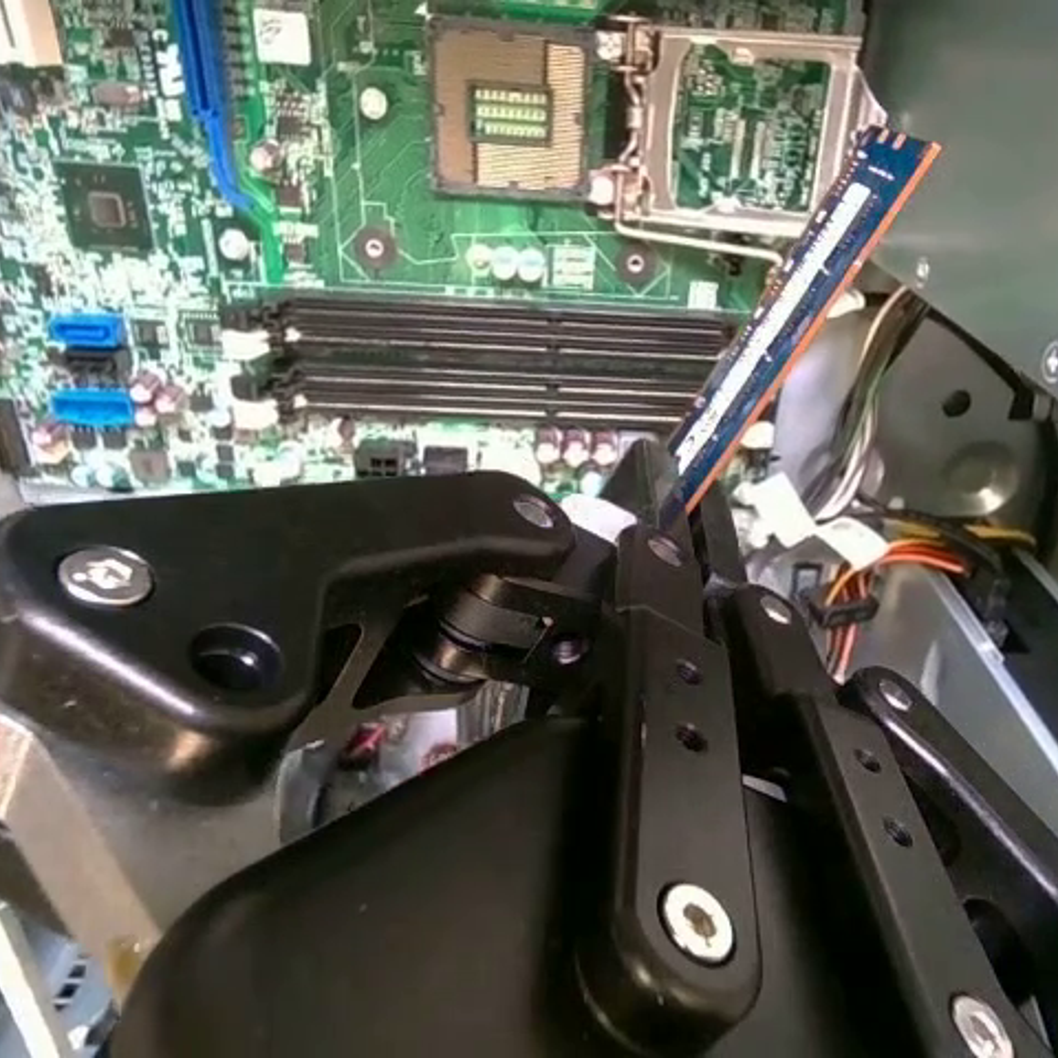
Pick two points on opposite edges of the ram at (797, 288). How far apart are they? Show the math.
Physical size ~ 6.3 cm
Opposite edges: (674, 470), (902, 135)
Size in pixels = sqrt((902 - 674)**2 + (470 - 135)**2) = 405 px
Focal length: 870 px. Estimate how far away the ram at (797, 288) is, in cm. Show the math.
Depth = focal length * physical size / size in pixels = 870 * 6.3 / 405 = 13.5 cm
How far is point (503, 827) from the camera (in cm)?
7.2
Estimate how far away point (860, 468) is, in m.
0.284
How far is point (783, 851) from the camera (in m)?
0.083
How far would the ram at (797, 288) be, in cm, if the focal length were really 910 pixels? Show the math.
Depth = focal length * physical size / size in pixels = 910 * 6.3 / 405 = 14.2 cm
